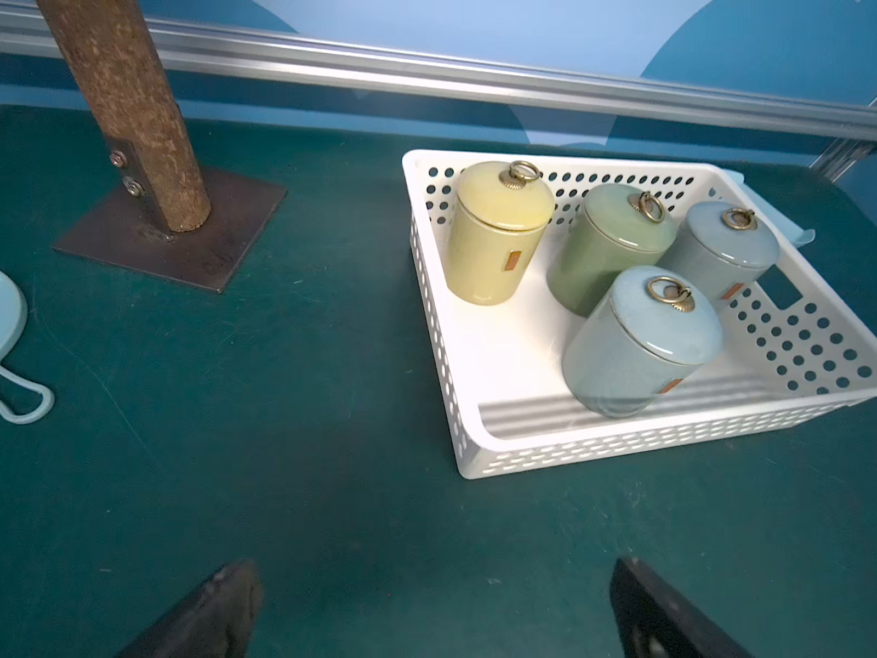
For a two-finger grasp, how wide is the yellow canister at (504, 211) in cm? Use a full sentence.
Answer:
The estimated width of the yellow canister at (504, 211) is 7 centimeters.
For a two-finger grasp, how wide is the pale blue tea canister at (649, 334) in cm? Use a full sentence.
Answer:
The estimated width of the pale blue tea canister at (649, 334) is 7 centimeters.
